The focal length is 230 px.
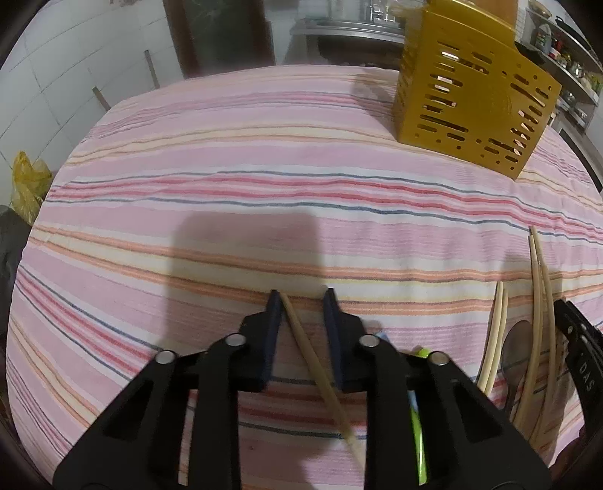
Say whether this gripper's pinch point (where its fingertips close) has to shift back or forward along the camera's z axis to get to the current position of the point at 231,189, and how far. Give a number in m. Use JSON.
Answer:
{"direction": "forward", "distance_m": 0.033}

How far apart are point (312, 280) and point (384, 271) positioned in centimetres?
4.2

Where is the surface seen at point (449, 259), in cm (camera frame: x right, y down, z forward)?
(9.4, 1.2, 12.7)

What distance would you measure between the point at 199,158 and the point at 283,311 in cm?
15.3

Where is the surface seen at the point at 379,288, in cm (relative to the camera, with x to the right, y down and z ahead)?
(4.3, 2.7, 12.2)

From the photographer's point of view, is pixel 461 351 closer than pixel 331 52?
Yes

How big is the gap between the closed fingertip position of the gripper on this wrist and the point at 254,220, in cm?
5.9

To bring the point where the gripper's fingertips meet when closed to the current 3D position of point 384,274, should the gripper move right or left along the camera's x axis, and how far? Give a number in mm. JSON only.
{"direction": "right", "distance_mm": 48}

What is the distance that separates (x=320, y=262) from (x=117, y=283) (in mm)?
146

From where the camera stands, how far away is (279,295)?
117mm

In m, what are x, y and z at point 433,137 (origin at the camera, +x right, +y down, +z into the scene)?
(0.122, -0.094, 0.175)

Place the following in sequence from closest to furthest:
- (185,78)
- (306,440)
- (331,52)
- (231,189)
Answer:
(306,440)
(231,189)
(331,52)
(185,78)

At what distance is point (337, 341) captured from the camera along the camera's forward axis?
0.254ft

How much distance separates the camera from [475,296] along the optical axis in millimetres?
112

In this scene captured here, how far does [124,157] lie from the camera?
20.3 cm

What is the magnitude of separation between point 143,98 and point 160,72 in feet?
4.749

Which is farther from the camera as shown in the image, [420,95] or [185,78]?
[185,78]

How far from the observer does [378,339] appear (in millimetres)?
74

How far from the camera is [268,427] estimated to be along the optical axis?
0.088 m

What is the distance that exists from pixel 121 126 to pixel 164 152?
0.174 m

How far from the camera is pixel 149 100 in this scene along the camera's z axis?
0.286 m

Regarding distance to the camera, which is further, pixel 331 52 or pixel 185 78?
pixel 185 78

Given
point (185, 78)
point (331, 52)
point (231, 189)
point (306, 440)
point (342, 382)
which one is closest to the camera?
point (342, 382)

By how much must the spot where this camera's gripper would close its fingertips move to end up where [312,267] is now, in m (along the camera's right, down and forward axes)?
(0.007, -0.019, 0.001)

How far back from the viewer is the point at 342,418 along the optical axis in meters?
0.088

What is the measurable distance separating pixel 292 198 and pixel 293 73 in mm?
247

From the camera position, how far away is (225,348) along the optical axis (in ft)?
0.223
